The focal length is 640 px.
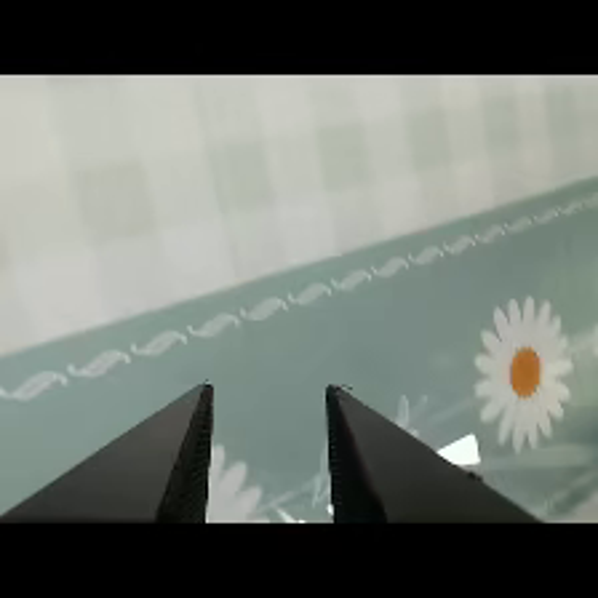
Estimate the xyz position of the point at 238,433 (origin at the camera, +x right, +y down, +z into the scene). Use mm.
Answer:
(-23, 73, 377)

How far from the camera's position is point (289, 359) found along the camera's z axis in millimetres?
395

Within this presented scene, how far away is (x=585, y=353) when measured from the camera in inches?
21.94

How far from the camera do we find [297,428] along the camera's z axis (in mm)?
399

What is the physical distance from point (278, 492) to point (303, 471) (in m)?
0.021

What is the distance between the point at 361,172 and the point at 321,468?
194 mm

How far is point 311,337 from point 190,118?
0.149m

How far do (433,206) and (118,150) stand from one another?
0.752 ft

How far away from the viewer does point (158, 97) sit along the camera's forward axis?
34.4 cm

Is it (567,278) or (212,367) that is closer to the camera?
(212,367)

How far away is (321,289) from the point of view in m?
0.406

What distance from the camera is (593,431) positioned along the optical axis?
565mm

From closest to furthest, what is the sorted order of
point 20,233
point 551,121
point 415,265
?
point 20,233
point 415,265
point 551,121

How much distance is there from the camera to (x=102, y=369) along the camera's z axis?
333mm

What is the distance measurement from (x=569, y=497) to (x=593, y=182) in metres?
0.272

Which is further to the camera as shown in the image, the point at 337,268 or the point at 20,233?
the point at 337,268

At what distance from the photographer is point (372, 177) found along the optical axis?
1.396ft

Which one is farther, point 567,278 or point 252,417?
point 567,278

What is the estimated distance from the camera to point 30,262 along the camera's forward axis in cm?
31.3

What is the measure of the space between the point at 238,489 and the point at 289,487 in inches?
1.40

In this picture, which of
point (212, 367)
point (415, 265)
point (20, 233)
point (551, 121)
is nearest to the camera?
point (20, 233)

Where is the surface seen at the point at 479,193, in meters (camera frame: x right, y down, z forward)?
(0.150, -0.087, 0.481)

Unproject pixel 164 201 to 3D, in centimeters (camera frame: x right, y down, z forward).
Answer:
(-6.2, -5.8, 34.8)
